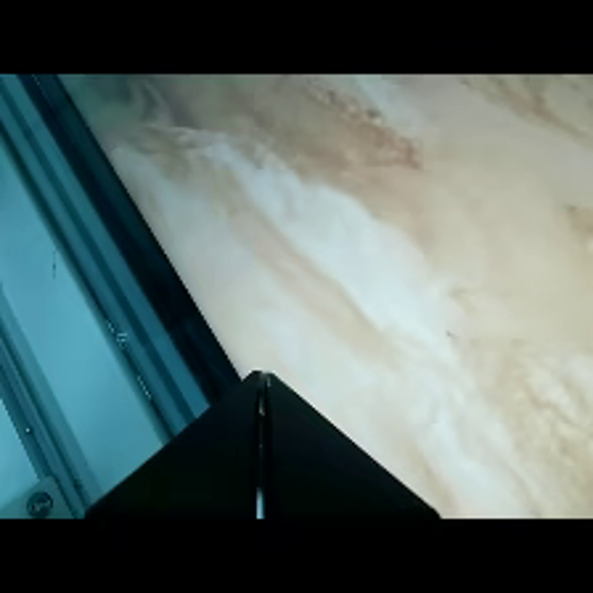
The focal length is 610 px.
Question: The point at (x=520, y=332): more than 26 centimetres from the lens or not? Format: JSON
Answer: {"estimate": true}

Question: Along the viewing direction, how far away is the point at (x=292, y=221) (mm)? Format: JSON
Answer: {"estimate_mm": 446}

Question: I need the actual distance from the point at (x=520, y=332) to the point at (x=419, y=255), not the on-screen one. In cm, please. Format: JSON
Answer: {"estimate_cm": 8.1}

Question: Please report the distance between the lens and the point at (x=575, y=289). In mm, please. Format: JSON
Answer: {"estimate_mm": 373}

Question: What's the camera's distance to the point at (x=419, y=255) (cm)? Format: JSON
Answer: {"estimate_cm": 40.9}

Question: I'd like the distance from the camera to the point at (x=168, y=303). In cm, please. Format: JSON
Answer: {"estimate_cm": 47.1}

